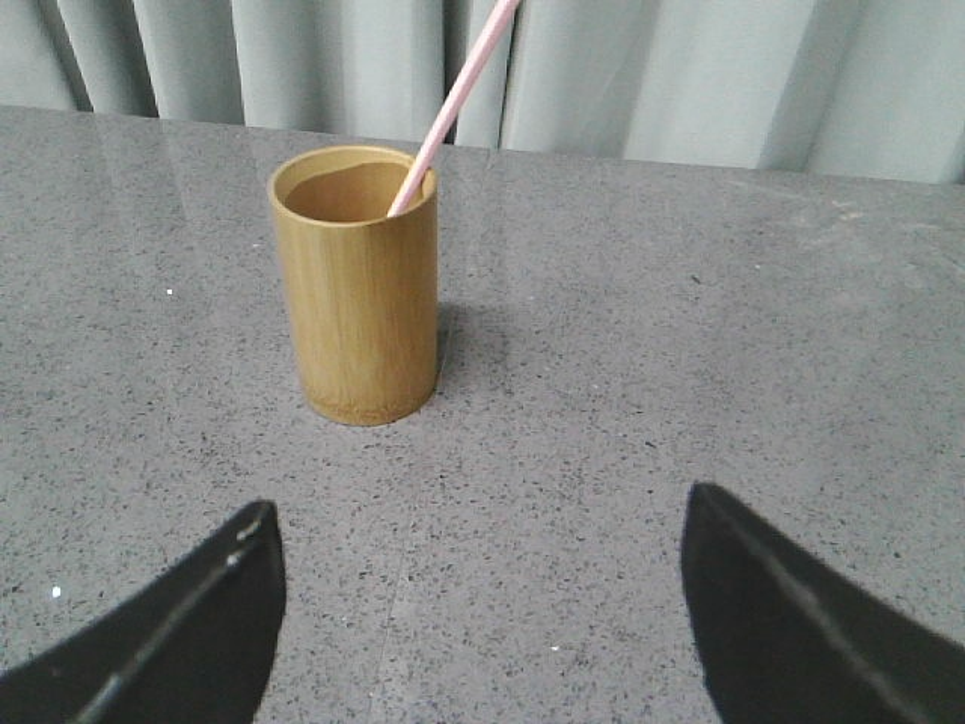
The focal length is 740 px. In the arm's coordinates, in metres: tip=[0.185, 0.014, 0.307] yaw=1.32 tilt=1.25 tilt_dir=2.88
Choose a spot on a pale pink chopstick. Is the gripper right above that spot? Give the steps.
Pale pink chopstick: at (444, 121)
Spot straight below the gripper: below the image
Gap right in the image ≈ -0.019 m
Gap up in the image ≈ 0.276 m
Image right, in the arm's axes = (cos(yaw), sin(yaw)) = (cos(1.32), sin(1.32)) = (0.248, 0.969)
Image up, in the arm's axes = (-sin(yaw), cos(yaw)) = (-0.969, 0.248)
Move = gap right * image right + gap up * image up = -0.019 * (0.248, 0.969) + 0.276 * (-0.969, 0.248) = (-0.272, 0.050) m
Goal = tip + move = (0.185, 0.014) + (-0.272, 0.050) = (-0.087, 0.064) m
Distance to move = sqrt((-0.272)^2 + 0.050^2) = 0.277 m
Lined up (within 0.02 m)? 0.277 >= 0.02, so no
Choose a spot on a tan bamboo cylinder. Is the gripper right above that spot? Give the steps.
Tan bamboo cylinder: at (356, 267)
Spot straight below the gripper: below the image
Gap right in the image ≈ -0.059 m
Gap up in the image ≈ 0.215 m
Image right, in the arm's axes = (cos(yaw), sin(yaw)) = (cos(1.32), sin(1.32)) = (0.248, 0.969)
Image up, in the arm's axes = (-sin(yaw), cos(yaw)) = (-0.969, 0.248)
Move = gap right * image right + gap up * image up = -0.059 * (0.248, 0.969) + 0.215 * (-0.969, 0.248) = (-0.223, -0.004) m
Goal = tip + move = (0.185, 0.014) + (-0.223, -0.004) = (-0.038, 0.010) m
Distance to move = sqrt((-0.223)^2 + (-0.004)^2) = 0.223 m
Lined up (within 0.02 m)? 0.223 >= 0.02, so no
